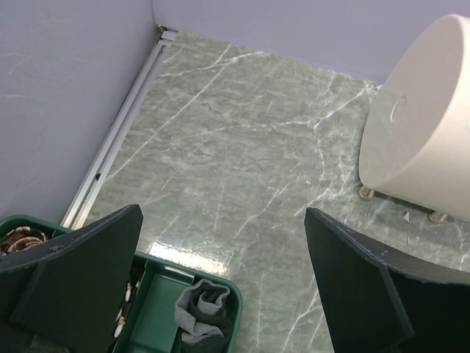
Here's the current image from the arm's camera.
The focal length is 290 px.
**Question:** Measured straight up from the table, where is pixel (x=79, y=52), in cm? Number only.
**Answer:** 12.5

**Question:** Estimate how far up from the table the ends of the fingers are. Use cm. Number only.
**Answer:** 29.6

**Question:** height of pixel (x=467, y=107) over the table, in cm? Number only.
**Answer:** 23.0

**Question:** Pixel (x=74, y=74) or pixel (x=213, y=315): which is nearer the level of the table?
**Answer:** pixel (x=213, y=315)

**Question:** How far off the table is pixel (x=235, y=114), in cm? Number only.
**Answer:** 0.0

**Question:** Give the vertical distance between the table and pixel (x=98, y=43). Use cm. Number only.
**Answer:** 10.6

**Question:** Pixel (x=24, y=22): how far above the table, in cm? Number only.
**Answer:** 20.7

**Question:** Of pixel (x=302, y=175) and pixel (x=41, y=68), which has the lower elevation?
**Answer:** pixel (x=302, y=175)

